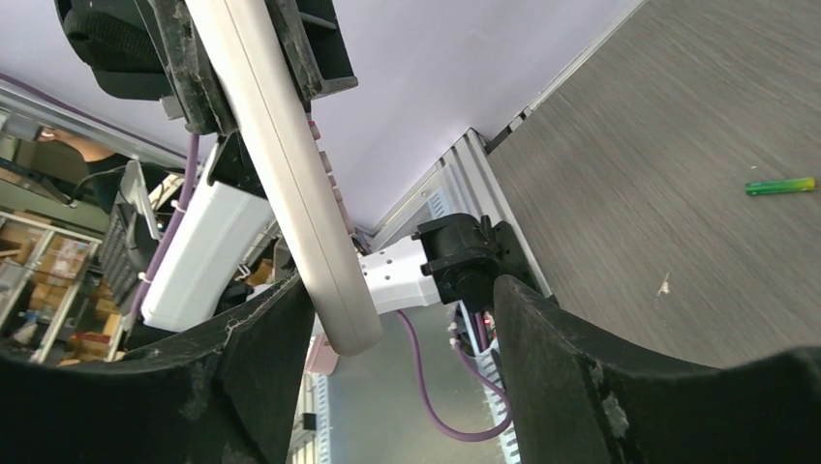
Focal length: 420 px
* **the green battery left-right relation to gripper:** right
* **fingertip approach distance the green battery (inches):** 6.7
